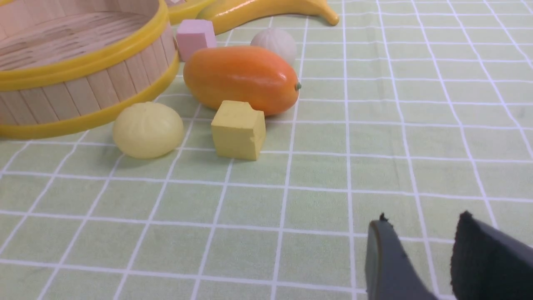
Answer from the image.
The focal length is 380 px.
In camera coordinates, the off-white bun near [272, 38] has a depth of 38.1 centimetres.
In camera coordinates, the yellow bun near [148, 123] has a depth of 30.8 centimetres.
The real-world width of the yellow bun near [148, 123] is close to 5.6 centimetres.
